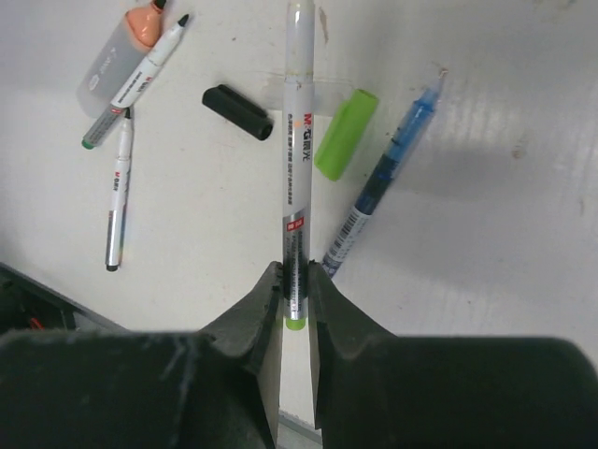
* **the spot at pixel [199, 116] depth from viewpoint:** 212 millimetres.
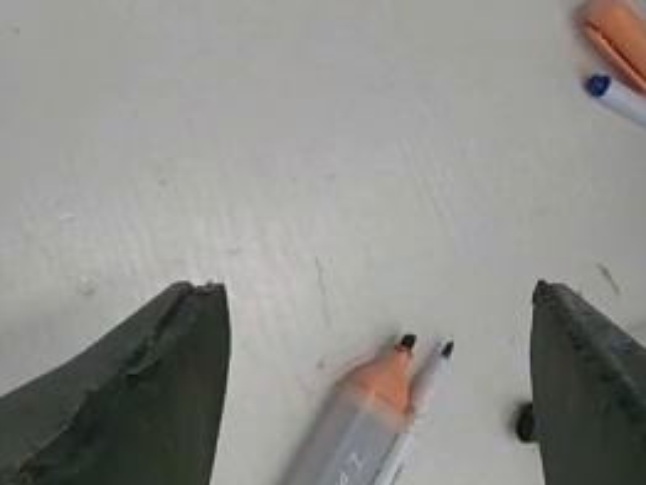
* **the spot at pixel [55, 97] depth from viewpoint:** 303 millimetres.
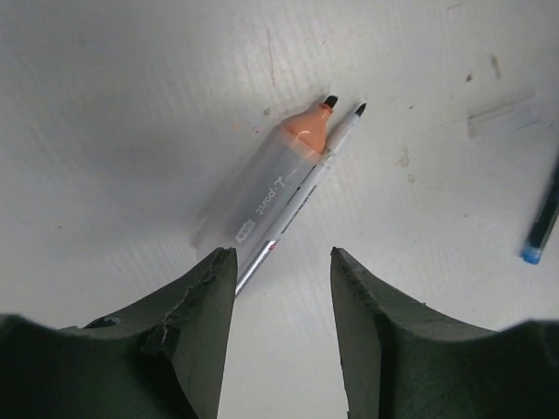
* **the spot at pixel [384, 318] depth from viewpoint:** 76 millimetres.
